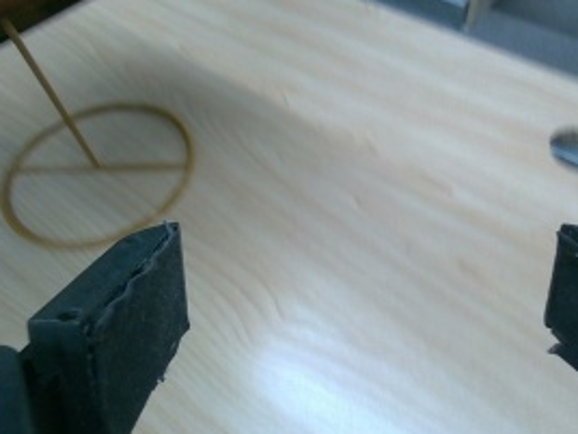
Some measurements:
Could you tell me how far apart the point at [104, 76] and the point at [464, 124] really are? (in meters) around 0.351 m
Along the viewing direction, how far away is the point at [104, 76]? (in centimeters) around 48.0 cm
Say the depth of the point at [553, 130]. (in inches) around 15.2 in
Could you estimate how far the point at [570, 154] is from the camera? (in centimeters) around 37.5 cm
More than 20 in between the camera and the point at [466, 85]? no
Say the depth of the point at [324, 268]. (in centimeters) around 33.1 cm
